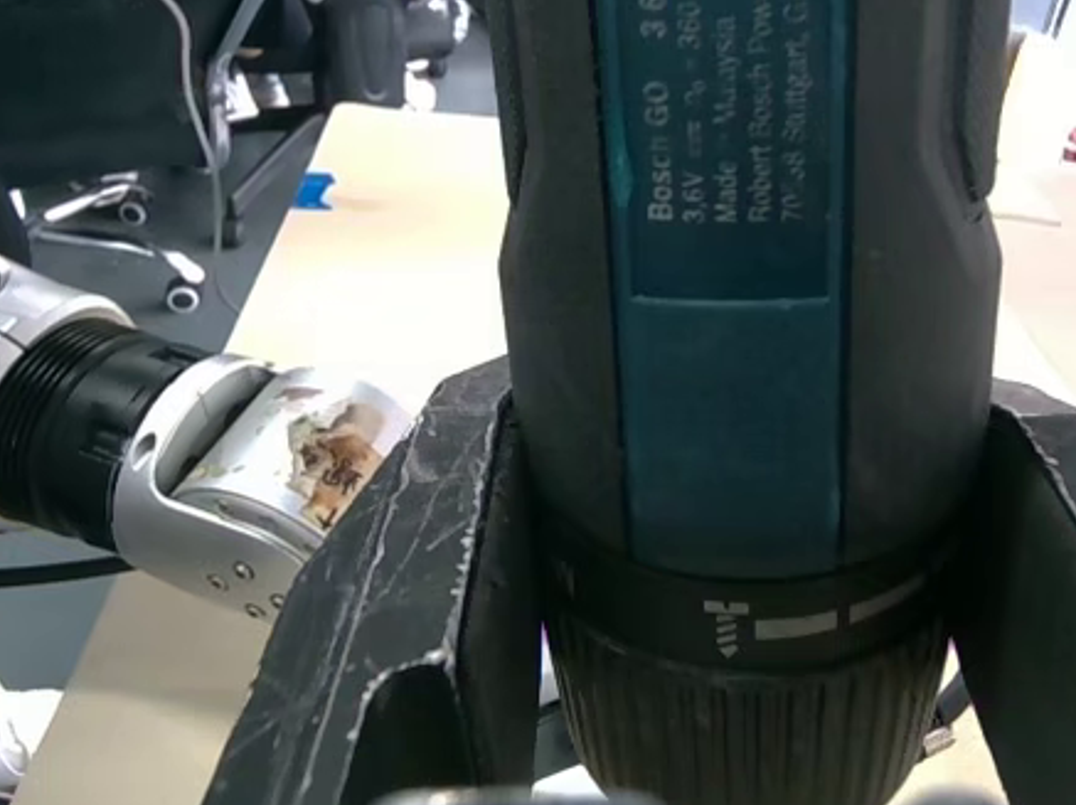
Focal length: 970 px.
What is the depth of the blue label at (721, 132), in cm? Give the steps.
Physical size: about 1.5 cm
Edges: (606, 132), (845, 132)
Size in pixels = 845 - 606 = 239 px
Distance from the camera = focal length * physical size / size in pixels = 970 * 1.5 / 239 = 6.1 cm
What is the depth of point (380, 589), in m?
0.061
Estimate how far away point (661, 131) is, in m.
0.061
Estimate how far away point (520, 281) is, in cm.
6.8
